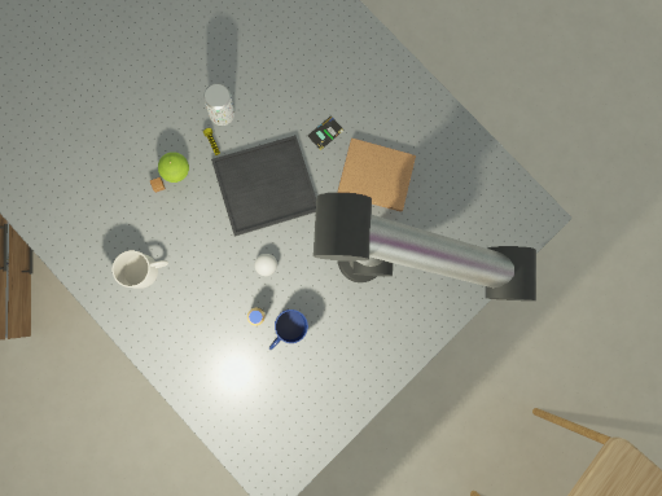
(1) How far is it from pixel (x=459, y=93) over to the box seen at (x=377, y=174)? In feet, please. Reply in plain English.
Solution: Roughly 3 ft in a straight line.
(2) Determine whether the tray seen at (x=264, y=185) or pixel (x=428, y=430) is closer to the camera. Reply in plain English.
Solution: It's the tray seen at (x=264, y=185).
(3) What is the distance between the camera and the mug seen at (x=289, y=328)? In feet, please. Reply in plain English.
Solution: I'd say 4 ft.
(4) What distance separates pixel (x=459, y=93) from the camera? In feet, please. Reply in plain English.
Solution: Roughly 7 ft from the viewpoint.
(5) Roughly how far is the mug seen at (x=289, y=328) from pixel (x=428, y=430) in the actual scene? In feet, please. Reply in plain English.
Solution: Just about 3 ft.
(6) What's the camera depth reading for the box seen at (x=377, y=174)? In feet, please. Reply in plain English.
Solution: 4 ft, roughly.
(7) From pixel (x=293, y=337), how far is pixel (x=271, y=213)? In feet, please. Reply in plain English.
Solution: Around 1 ft.
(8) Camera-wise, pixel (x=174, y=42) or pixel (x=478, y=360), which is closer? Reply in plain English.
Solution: Pixel (x=174, y=42), it seems.
